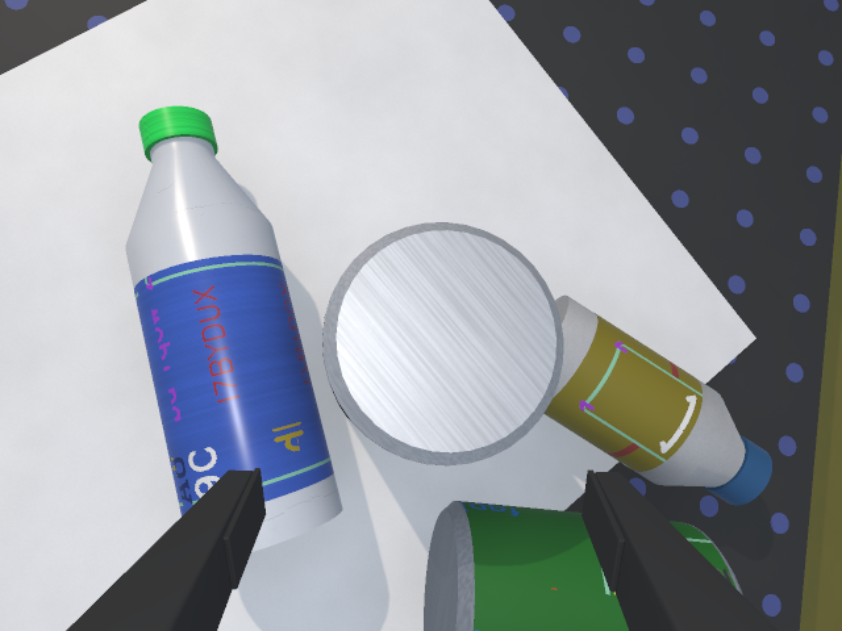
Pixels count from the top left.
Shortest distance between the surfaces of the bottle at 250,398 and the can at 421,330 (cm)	0.8
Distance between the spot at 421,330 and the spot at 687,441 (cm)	14.0
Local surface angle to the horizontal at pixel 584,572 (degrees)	35
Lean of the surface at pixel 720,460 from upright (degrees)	57
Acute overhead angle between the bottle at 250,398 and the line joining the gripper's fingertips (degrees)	74
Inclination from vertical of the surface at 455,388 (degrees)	90
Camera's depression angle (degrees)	77
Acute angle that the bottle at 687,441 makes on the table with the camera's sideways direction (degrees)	32
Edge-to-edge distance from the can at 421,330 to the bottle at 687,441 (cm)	0.8
